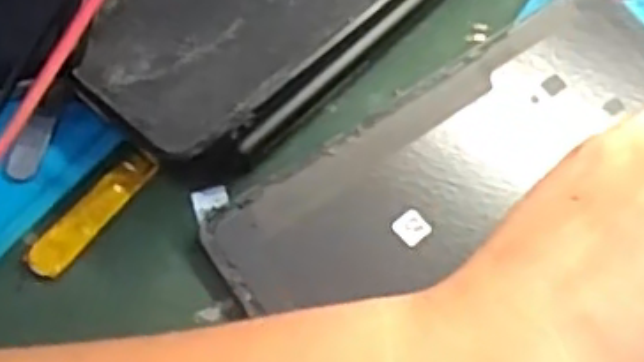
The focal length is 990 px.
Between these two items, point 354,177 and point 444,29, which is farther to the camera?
point 444,29

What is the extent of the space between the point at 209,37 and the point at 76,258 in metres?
0.076

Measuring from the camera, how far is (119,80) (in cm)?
29.5

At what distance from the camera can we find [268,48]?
29.7cm

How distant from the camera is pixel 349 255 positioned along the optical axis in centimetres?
28.5

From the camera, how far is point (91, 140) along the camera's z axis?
0.998ft

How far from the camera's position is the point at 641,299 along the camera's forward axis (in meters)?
0.197

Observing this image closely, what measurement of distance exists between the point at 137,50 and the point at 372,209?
0.285 feet

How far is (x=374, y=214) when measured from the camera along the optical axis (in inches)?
11.36

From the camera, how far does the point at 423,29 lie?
326 millimetres

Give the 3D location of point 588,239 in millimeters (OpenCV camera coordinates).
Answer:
(56, 12, 211)

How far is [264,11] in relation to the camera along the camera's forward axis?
0.990 ft

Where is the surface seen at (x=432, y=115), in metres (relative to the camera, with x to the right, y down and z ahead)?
(0.034, -0.020, 0.304)

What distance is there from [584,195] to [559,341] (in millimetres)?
38

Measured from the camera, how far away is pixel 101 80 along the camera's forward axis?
0.971 feet

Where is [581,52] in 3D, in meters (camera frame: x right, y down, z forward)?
(0.082, -0.041, 0.312)

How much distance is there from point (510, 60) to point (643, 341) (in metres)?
0.137

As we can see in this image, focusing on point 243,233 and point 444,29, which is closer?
point 243,233

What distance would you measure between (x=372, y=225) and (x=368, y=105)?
0.045 m

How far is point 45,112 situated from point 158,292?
68mm

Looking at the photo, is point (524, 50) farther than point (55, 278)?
Yes
